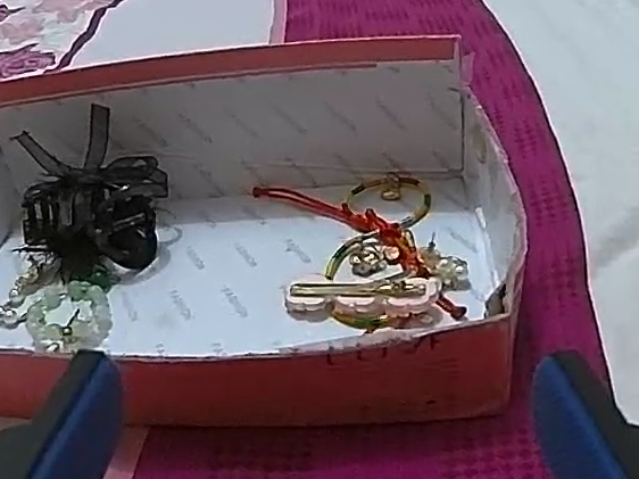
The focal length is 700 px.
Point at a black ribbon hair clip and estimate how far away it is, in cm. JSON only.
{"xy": [91, 213], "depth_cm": 32.7}
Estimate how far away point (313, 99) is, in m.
0.35
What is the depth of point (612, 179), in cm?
32.8
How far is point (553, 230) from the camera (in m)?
0.31
